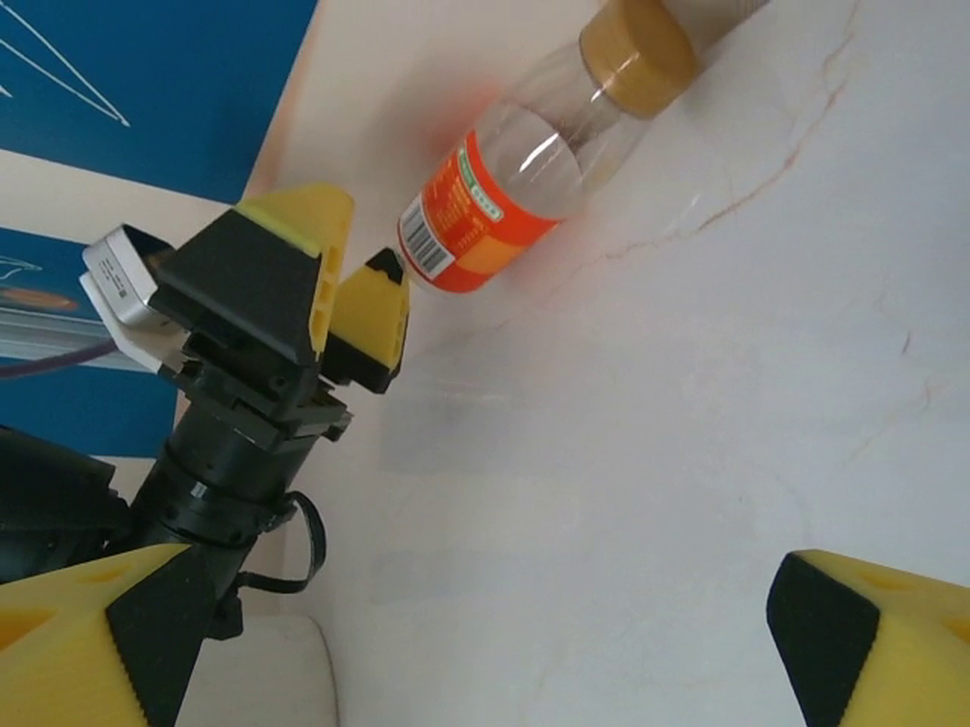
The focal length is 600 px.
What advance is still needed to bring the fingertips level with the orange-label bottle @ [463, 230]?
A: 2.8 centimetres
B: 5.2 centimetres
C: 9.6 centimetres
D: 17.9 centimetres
D

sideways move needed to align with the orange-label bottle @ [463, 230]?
Left: 1.1 centimetres.

